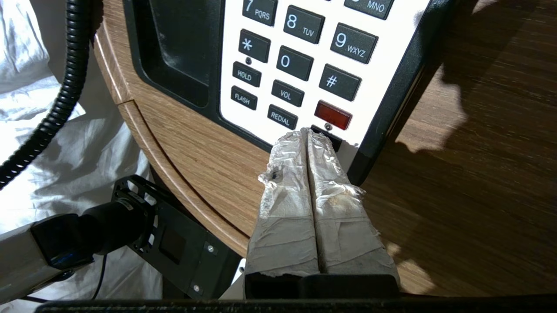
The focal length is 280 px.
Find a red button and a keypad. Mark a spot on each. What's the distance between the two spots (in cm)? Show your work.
Red button: at (327, 112), depth ≈ 11.2 cm
Keypad: at (302, 22), depth ≈ 9.9 cm
Difference across the image ≈ 3.2 cm
Depth difference = 11.2 - 9.9 = 1.3 cm
Total distance = sqrt(difference across the image^2 + depth difference^2) = sqrt(3.2^2 + 1.3^2) = 3.5 cm
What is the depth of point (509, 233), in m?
0.125
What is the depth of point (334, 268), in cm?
7.0
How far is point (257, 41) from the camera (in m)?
0.111
